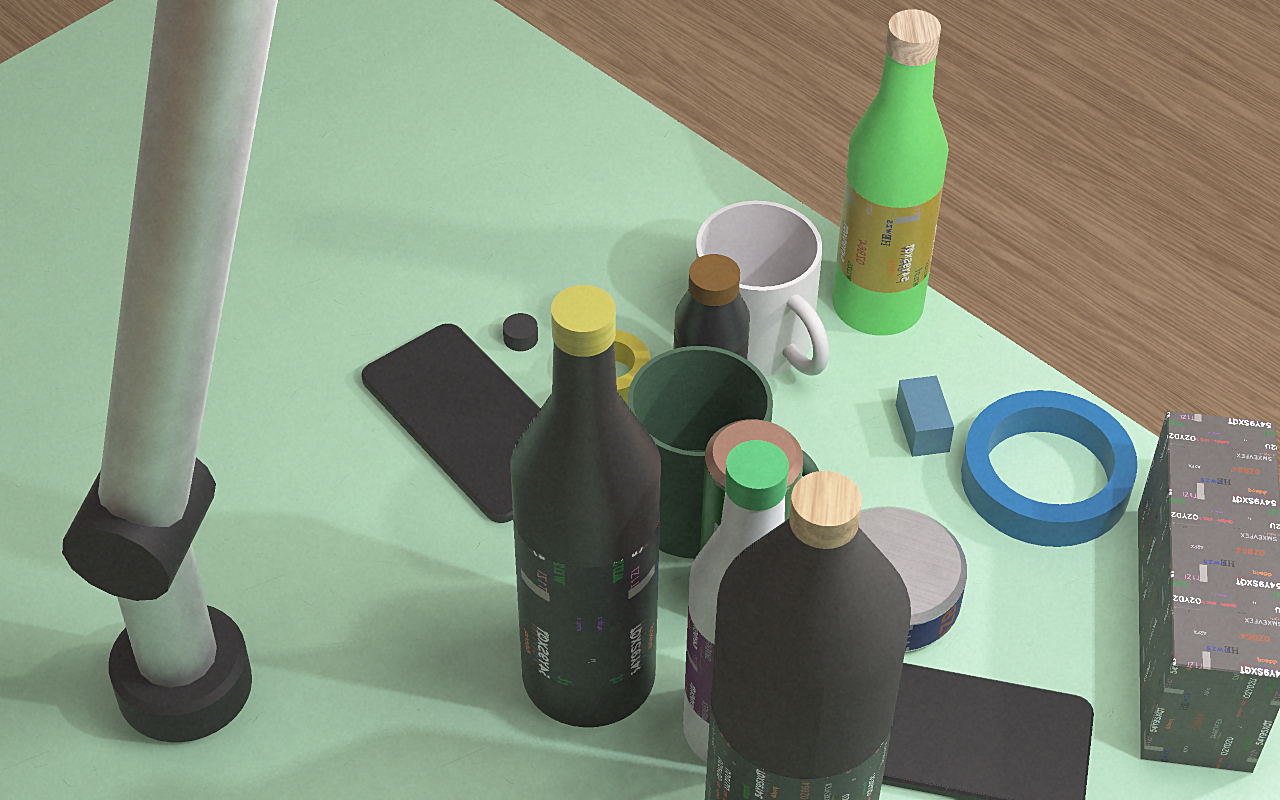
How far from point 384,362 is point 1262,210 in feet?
4.556

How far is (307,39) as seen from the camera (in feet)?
5.273

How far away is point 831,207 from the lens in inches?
96.97

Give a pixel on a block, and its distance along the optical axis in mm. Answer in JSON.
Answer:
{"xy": [924, 416], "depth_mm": 1345}

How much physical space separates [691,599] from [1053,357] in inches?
50.04

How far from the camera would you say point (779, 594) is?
0.960 m

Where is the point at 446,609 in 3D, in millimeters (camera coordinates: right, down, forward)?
(-112, 122, 1278)

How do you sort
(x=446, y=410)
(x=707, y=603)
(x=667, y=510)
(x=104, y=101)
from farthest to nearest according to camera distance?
(x=104, y=101)
(x=446, y=410)
(x=667, y=510)
(x=707, y=603)

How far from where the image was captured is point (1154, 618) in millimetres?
1221

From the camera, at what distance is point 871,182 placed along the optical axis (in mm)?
1326

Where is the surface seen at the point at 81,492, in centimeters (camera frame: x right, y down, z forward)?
(-33.8, 5.6, 133.1)

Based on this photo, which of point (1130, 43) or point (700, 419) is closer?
point (700, 419)

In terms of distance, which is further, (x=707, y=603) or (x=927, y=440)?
(x=927, y=440)

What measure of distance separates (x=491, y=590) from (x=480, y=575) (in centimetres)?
1.3

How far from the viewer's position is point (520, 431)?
1355 mm

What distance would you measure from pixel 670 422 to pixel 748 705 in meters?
0.351

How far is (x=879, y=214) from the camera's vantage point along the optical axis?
1.341 metres

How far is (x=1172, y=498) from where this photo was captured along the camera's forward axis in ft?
3.990
